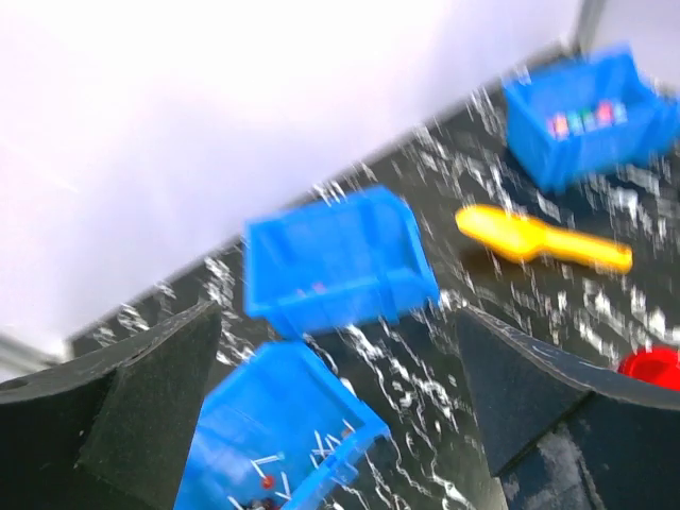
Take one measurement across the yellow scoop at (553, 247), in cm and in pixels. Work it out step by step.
Physical size: about 23.7 cm
Opposite edges: (456, 220), (629, 269)
Size in pixels = sqrt((629 - 456)^2 + (269 - 220)^2) = 180 px
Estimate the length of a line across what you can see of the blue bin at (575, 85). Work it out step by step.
Physical size: about 17.9 cm
Opposite edges: (573, 62), (608, 169)
Size in pixels = sqrt((608 - 573)^2 + (169 - 62)^2) = 113 px
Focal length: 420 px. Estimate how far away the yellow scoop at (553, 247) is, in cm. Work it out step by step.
Depth = focal length * physical size / size in pixels = 420 * 23.7 / 180 = 55.3 cm
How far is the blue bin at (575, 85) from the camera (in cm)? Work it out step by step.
Depth = focal length * physical size / size in pixels = 420 * 17.9 / 113 = 66.5 cm
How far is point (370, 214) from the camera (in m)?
0.604
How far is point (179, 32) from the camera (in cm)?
48.5
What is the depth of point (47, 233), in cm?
55.4
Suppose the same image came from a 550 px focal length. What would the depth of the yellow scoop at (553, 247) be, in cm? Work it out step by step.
Depth = focal length * physical size / size in pixels = 550 * 23.7 / 180 = 72.4 cm
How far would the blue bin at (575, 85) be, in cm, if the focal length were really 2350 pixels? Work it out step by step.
Depth = focal length * physical size / size in pixels = 2350 * 17.9 / 113 = 372.3 cm
